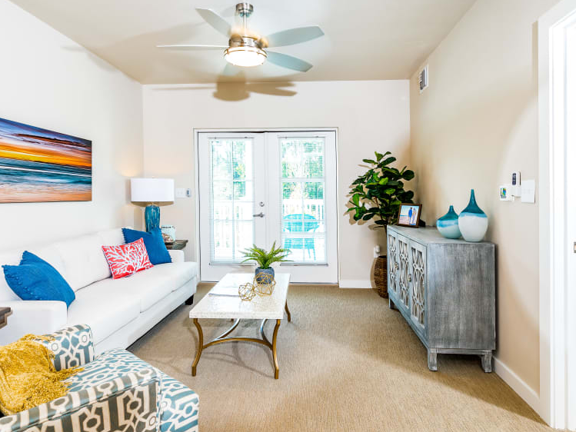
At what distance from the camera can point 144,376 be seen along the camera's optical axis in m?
1.28

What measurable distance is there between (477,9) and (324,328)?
280 centimetres

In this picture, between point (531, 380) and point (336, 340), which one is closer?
point (531, 380)

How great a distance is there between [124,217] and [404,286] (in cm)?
317

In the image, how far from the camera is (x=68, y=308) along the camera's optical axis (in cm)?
250

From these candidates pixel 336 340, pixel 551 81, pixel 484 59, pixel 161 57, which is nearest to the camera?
pixel 551 81

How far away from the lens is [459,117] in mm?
3062

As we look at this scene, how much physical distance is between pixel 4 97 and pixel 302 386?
2880 mm

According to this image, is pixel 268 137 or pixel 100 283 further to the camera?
pixel 268 137

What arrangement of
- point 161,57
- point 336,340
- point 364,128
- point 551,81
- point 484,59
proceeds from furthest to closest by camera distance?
point 364,128 > point 161,57 > point 336,340 > point 484,59 > point 551,81

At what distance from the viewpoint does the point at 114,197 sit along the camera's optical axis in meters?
4.17

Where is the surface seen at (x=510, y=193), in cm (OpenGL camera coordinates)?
(134, 14, -228)

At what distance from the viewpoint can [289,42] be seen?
2.72m

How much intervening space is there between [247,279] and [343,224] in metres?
1.95

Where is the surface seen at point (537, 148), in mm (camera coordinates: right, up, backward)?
(1324, 358, -2008)

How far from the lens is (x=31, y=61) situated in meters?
2.91

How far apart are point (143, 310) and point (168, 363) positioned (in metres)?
0.47

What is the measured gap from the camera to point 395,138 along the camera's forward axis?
15.6 feet

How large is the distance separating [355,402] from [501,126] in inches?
75.1

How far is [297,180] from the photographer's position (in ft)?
16.1

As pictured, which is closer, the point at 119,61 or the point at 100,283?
the point at 100,283

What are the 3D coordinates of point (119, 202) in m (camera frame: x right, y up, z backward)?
(-1.92, 0.15, -4.26)

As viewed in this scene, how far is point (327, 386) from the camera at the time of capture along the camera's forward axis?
2363 mm
